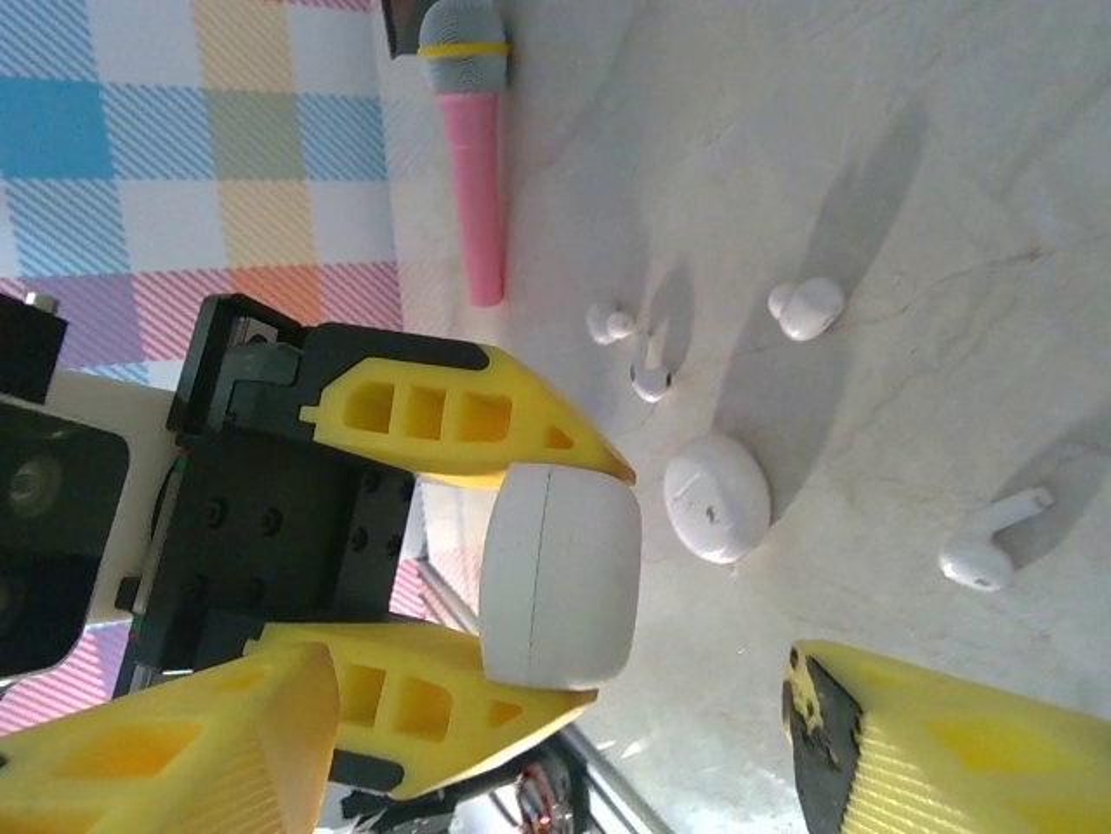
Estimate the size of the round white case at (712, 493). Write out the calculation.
Physical size: about 4.6 cm
Edges: (684, 445), (748, 552)
Apparent size = sqrt((748 - 684)^2 + (552 - 445)^2) = 125 px
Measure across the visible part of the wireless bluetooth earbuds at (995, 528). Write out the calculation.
Physical size: about 2.7 cm
Edges: (964, 587), (1012, 496)
Apparent size = sqrt((1012 - 964)^2 + (587 - 496)^2) = 103 px
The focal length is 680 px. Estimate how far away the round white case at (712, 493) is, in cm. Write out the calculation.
Distance from the camera = focal length * physical size / apparent size = 680 * 4.6 / 125 = 25.0 cm
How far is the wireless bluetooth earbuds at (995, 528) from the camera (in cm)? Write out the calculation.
Distance from the camera = focal length * physical size / apparent size = 680 * 2.7 / 103 = 17.8 cm
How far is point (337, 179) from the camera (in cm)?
73.4
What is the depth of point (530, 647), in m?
0.115
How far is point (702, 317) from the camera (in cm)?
27.4
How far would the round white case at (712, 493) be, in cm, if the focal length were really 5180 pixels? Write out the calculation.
Distance from the camera = focal length * physical size / apparent size = 5180 * 4.6 / 125 = 190.6 cm
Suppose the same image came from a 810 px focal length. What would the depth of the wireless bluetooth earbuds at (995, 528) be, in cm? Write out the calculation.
Distance from the camera = focal length * physical size / apparent size = 810 * 2.7 / 103 = 21.2 cm
